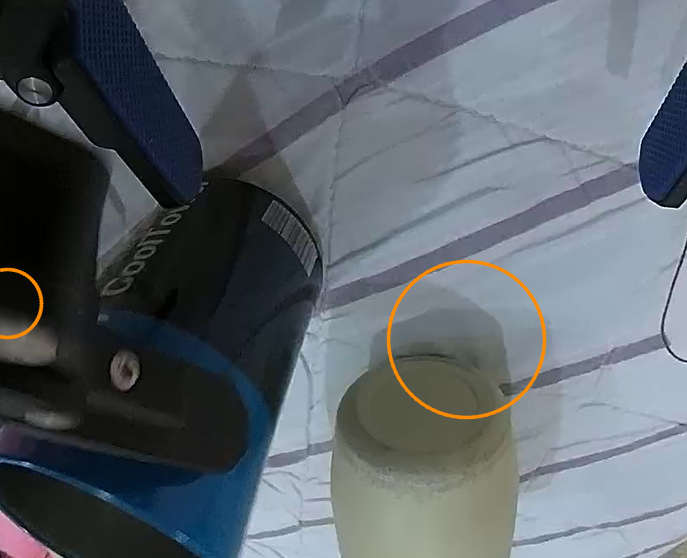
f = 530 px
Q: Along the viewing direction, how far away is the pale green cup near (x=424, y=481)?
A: 15.4 centimeters or so.
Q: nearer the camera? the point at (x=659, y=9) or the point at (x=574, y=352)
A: Pretty sure it's the point at (x=659, y=9).
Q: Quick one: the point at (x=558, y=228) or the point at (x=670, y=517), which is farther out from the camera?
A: The point at (x=670, y=517), I'd say.
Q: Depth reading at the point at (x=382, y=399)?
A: 17.7 centimeters or so.
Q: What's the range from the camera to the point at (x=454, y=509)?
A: I'd estimate 15.8 centimeters.
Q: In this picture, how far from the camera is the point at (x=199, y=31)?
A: About 13.9 centimeters.
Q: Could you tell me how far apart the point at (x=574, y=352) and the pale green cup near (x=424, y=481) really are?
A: It's about 7.7 centimeters.
